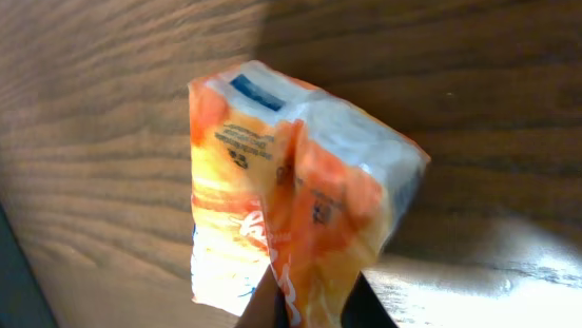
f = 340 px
Distance to the surface at (124, 165) exceeds distance to the surface at (295, 134) by how much?
(A) 5.4 inches
(B) 9.2 inches
(C) 3.1 inches
Answer:
(C) 3.1 inches
Which is farther from the spot the photo was taken from, the surface at (35, 63) or the surface at (14, 226)?
(A) the surface at (35, 63)
(B) the surface at (14, 226)
Answer:
(B) the surface at (14, 226)
Can you estimate how far the surface at (79, 197) is from the surface at (35, 63)?
(A) 1.9 inches
(B) 1.4 inches
(C) 1.0 inches
(D) 2.7 inches
Answer:
(D) 2.7 inches
Could you check if the surface at (79, 197) is closer to the camera than 4 inches?
(A) No
(B) Yes
Answer:
(A) No
Compute the depth of the surface at (215, 71) in camera coordinates.
(A) 0.7 inches
(B) 2.4 inches
(C) 4.3 inches
(D) 1.3 inches
Answer:
(C) 4.3 inches
I want to know how far the surface at (215, 71) is from the surface at (526, 231).
(A) 20.0 inches
(B) 3.8 inches
(C) 6.6 inches
(D) 11.5 inches
Answer:
(B) 3.8 inches
depth of the surface at (526, 231)
(A) 21.9 inches
(B) 5.8 inches
(C) 3.0 inches
(D) 11.3 inches
Answer:
(C) 3.0 inches
From the surface at (14, 226), how far is the surface at (295, 134)?
(A) 19.9 inches
(B) 6.0 inches
(C) 3.3 inches
(D) 10.9 inches
Answer:
(D) 10.9 inches
